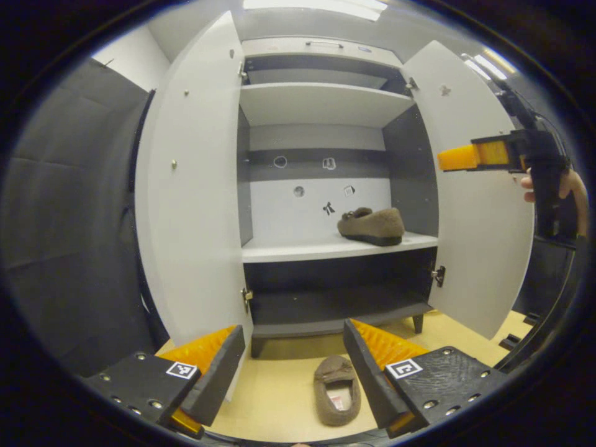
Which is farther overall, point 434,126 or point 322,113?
point 322,113

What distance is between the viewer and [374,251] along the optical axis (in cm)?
37.5

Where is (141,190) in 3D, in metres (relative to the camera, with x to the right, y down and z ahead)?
(-0.121, -0.029, 0.118)

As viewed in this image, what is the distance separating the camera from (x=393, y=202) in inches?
25.42

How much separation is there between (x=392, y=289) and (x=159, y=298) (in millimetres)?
591

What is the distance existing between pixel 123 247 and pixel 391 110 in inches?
51.06

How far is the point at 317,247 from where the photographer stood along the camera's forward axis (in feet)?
1.427

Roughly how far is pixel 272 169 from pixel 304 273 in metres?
0.394

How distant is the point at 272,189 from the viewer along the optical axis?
63.5 centimetres

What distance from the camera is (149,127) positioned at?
11.3 cm

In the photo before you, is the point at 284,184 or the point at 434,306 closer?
the point at 434,306

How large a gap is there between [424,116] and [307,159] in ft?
1.348

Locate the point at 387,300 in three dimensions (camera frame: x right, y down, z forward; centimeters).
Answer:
(24.2, 23.5, 46.1)

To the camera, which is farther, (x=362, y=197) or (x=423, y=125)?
(x=362, y=197)

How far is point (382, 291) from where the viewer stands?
1.721ft

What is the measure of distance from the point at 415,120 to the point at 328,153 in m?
0.321

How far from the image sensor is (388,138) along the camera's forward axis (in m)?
0.611

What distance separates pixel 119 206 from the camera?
2.256 ft

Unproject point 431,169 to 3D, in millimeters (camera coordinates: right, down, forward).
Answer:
(354, -162, 420)

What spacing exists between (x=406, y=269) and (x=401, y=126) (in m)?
0.517

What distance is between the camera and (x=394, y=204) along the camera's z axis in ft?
2.095
